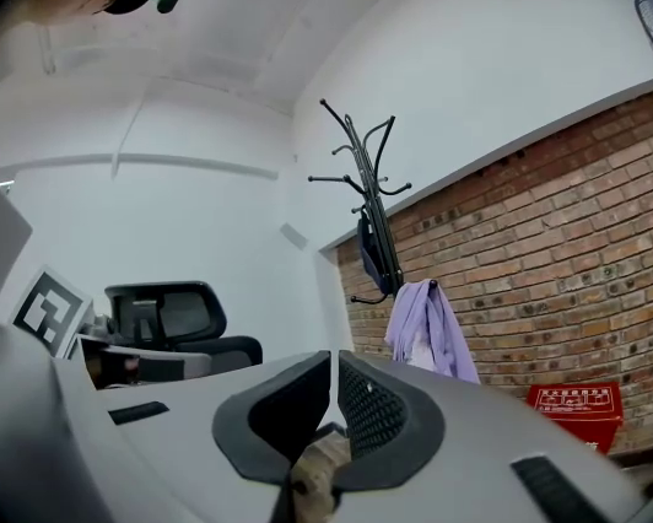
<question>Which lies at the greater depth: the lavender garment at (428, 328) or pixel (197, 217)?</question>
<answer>Pixel (197, 217) is further.</answer>
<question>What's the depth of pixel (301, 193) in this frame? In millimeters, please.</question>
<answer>Estimated at 1464 millimeters.</answer>
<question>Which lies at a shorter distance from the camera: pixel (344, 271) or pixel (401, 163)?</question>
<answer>The closer one is pixel (401, 163).</answer>
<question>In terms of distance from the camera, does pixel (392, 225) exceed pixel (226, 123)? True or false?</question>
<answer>false</answer>
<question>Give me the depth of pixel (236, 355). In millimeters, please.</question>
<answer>439 millimeters, roughly.</answer>
